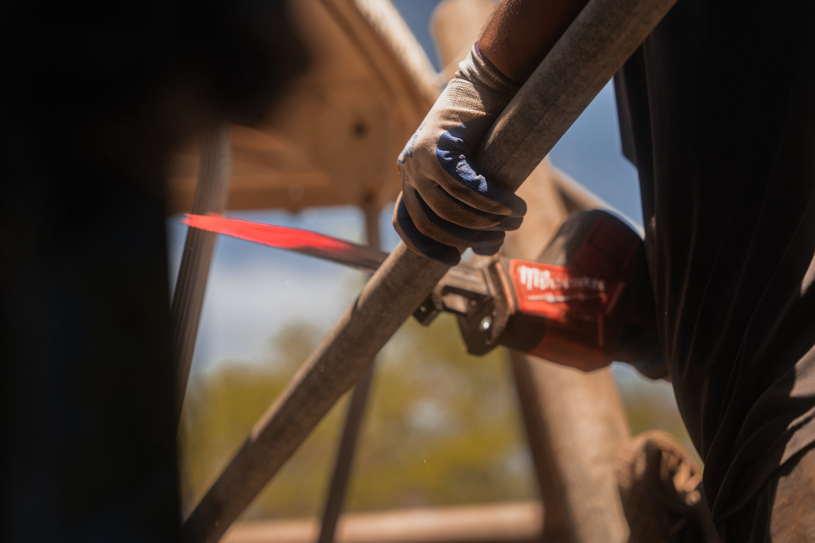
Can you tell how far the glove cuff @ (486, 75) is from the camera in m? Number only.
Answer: 0.766
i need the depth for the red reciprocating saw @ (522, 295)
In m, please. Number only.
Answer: 0.907
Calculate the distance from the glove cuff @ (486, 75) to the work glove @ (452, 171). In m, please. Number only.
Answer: 0.097
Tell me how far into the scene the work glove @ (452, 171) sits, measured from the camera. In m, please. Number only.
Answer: 0.736
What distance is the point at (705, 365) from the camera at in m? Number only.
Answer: 0.793
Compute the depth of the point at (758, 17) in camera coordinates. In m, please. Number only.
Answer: 0.771
